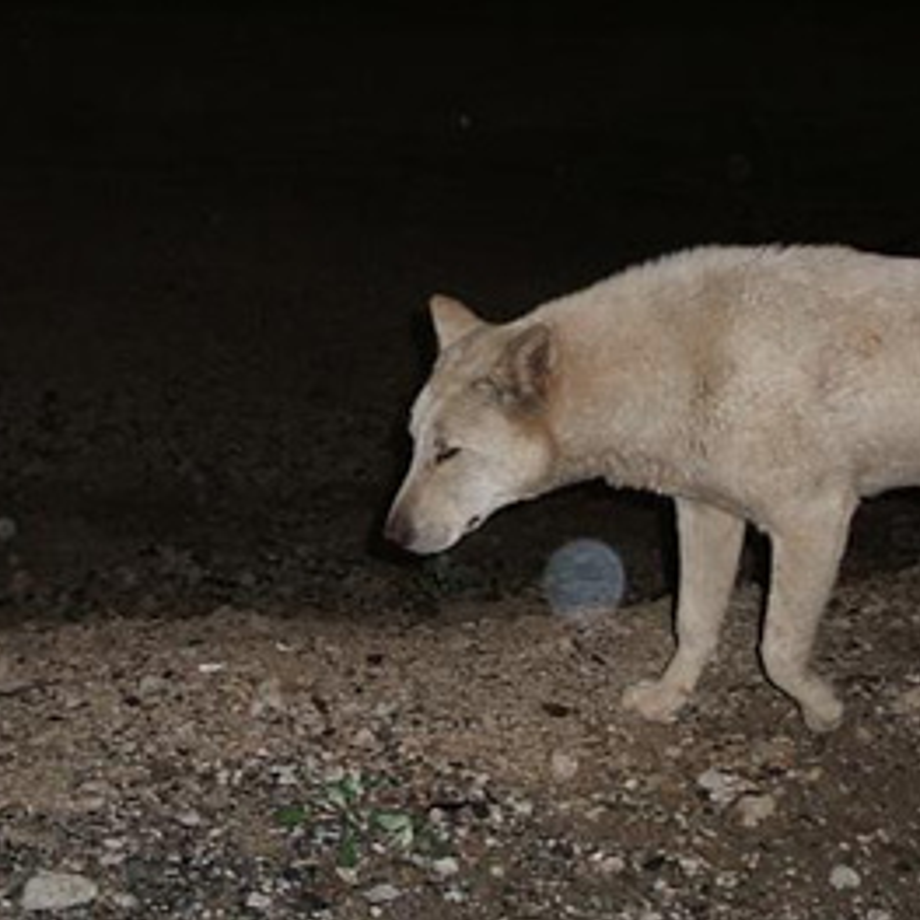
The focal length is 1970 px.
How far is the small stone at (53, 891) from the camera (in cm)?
482.8
